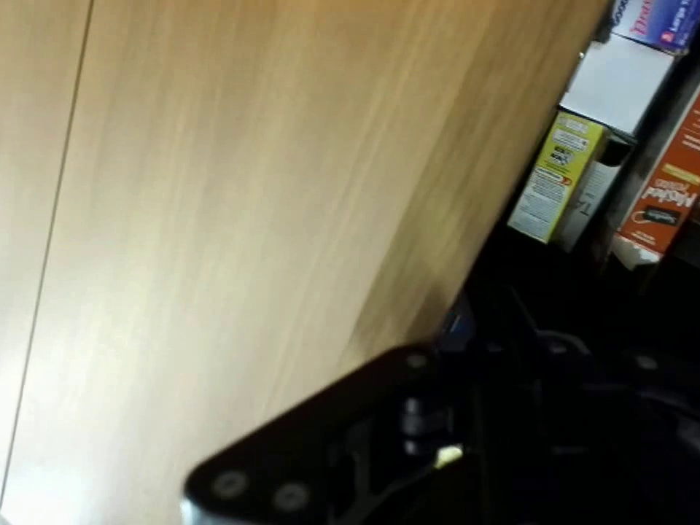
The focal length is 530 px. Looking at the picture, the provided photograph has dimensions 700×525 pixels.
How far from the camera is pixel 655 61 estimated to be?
495mm

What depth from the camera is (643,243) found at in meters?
0.497

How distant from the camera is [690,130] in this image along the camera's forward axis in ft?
1.531

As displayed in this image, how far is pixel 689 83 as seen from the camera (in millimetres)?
477

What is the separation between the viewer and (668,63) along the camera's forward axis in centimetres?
49.3

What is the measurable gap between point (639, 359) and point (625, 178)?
49.1 centimetres

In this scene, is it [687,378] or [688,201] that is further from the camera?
[688,201]

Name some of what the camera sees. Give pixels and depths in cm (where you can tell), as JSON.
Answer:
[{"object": "white box", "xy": [617, 84], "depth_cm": 51.4}, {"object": "yellow box", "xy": [558, 176], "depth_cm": 53.6}, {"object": "open wooden cabinet door", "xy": [242, 183]}]

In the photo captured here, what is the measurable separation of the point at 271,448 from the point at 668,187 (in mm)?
509

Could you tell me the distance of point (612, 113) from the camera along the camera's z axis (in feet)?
1.717

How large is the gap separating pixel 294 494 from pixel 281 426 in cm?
1.5

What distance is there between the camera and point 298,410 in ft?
0.335

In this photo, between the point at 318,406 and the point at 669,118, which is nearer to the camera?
the point at 318,406

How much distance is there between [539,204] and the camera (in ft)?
1.806

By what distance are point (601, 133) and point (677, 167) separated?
0.078 m

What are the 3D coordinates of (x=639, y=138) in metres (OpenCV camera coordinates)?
(0.295, -0.127, 0.523)

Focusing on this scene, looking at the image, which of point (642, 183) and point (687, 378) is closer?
point (687, 378)

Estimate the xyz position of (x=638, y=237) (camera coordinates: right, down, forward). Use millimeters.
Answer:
(281, -25, 498)
